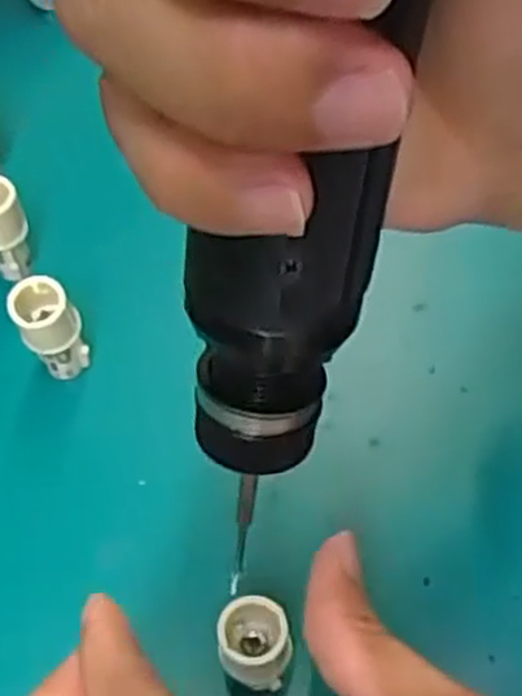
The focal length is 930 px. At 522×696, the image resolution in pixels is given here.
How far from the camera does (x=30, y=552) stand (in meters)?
0.301

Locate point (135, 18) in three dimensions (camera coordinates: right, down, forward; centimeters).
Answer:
(-1.6, -4.2, 12.5)

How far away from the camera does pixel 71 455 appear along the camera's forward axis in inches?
12.62

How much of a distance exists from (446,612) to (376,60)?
20.5 cm

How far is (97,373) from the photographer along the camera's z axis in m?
0.333

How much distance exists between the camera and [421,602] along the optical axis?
287 millimetres

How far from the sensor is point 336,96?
0.407ft

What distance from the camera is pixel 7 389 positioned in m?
0.333

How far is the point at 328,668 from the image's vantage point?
201 mm

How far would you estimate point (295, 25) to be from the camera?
0.121m

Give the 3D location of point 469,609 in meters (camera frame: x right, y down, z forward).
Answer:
(0.065, 0.082, 0.284)

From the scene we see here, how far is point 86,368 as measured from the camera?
1.094ft

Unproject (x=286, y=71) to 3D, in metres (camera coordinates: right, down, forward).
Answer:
(0.003, -0.034, 0.122)
